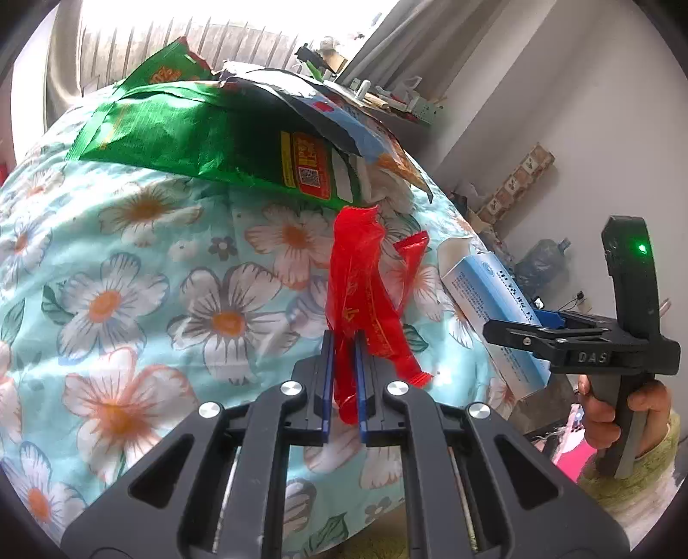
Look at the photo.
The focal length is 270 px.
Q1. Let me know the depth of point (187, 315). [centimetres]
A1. 11.9 cm

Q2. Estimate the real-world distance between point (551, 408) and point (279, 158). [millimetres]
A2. 1615 mm

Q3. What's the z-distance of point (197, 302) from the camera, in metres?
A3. 0.126 m

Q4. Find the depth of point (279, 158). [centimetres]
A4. 18.6 cm

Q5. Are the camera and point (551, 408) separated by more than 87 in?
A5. no

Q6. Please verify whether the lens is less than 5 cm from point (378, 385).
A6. no

